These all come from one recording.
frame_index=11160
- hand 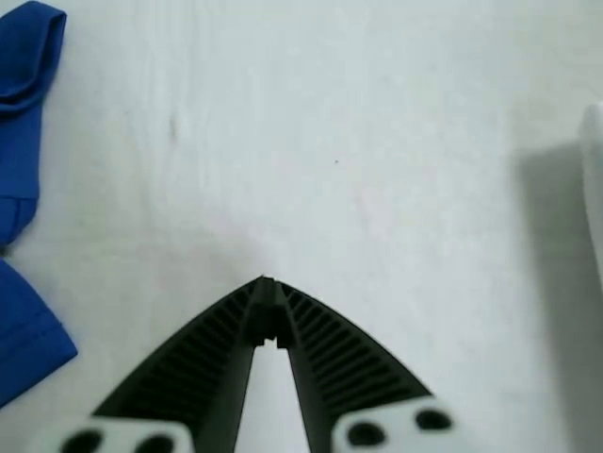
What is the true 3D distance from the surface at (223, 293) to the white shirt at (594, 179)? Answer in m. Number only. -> 0.126
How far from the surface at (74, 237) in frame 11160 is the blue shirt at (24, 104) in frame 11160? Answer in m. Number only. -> 0.050
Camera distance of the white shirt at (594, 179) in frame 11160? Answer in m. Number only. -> 0.134
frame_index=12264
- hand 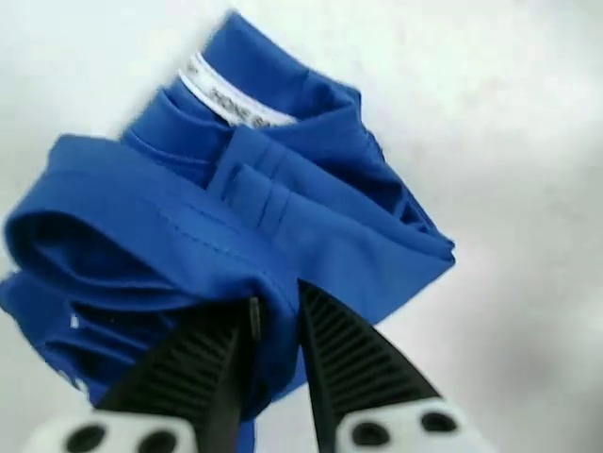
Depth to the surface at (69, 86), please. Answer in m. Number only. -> 0.169
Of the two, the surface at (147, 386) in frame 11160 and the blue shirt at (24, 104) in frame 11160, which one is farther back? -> blue shirt at (24, 104) in frame 11160
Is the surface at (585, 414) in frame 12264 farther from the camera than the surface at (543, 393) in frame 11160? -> yes
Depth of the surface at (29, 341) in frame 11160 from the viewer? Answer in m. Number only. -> 0.149
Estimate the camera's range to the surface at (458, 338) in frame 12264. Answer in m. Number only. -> 0.199
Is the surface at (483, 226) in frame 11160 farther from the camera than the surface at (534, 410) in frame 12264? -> no
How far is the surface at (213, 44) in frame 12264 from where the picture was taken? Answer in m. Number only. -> 0.158
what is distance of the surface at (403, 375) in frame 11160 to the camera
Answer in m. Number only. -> 0.085
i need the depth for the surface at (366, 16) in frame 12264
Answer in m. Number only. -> 0.158
